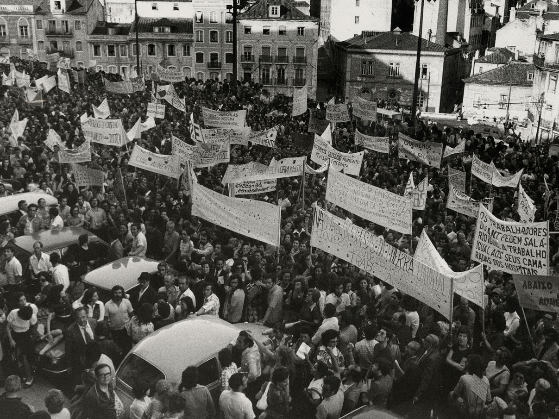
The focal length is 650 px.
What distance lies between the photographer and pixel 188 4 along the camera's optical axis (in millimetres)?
60549

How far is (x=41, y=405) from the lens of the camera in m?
8.51

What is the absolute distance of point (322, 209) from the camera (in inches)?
416

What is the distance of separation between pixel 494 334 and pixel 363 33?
50661 millimetres

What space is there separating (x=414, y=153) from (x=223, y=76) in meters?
42.6

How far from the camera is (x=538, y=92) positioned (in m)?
45.4

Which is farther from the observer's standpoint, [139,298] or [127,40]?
[127,40]

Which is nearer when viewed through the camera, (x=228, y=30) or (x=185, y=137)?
(x=185, y=137)

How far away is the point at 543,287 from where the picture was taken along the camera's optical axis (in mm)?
8342

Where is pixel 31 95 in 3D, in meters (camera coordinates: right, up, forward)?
(-10.01, 4.60, 26.40)

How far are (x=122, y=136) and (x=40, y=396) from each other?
10389 millimetres

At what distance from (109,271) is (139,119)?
10061mm

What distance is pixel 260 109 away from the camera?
28413 mm

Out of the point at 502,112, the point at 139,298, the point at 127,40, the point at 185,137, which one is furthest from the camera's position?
the point at 127,40

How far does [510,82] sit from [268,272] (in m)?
44.3

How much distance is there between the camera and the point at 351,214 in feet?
49.3

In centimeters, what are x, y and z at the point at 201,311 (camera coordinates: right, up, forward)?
(-111, -145, 932)

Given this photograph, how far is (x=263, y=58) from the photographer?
5501cm

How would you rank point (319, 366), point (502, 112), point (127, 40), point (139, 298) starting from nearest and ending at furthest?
1. point (319, 366)
2. point (139, 298)
3. point (502, 112)
4. point (127, 40)

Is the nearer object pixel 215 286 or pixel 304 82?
pixel 215 286

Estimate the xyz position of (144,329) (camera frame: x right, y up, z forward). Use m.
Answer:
(-1.81, -1.61, 8.79)

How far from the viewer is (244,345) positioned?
7.88 metres

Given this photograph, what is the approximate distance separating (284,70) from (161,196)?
4224cm
